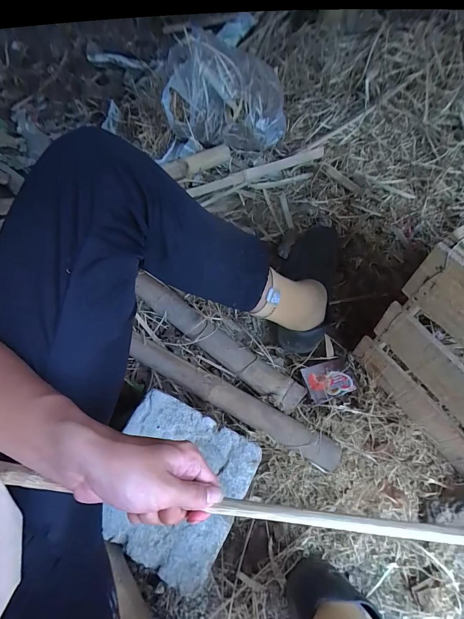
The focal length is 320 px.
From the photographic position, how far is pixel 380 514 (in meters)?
0.468

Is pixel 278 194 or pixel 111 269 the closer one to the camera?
pixel 111 269

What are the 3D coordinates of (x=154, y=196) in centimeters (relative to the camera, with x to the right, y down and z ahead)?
(-8.9, -13.1, 37.0)

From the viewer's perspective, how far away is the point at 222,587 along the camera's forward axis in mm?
460

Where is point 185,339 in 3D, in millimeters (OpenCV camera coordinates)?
(-91, 58, 627)

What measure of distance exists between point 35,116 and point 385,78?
3.316 ft

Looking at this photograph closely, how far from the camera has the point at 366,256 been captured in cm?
71.7

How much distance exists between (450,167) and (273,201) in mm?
431

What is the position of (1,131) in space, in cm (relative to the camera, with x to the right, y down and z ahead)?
(-59.7, -46.1, 82.6)

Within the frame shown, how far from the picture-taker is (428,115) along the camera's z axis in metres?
0.839

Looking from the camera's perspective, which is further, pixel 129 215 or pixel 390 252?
pixel 390 252

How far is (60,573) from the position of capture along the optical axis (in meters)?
0.289

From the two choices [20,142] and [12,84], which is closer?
[20,142]

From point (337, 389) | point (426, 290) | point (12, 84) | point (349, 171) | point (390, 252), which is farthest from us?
point (12, 84)

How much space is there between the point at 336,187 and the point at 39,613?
886 millimetres

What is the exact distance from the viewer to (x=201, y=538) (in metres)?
0.411

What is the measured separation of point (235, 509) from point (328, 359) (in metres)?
0.373

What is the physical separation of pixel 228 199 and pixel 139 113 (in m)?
0.357

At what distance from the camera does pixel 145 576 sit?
0.471 meters

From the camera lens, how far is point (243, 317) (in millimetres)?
683

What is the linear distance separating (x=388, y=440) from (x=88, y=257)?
20.41 inches

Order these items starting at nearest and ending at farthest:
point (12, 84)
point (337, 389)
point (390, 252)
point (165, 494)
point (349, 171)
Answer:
1. point (165, 494)
2. point (337, 389)
3. point (390, 252)
4. point (349, 171)
5. point (12, 84)

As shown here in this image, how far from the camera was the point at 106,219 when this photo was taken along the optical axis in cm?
32.7
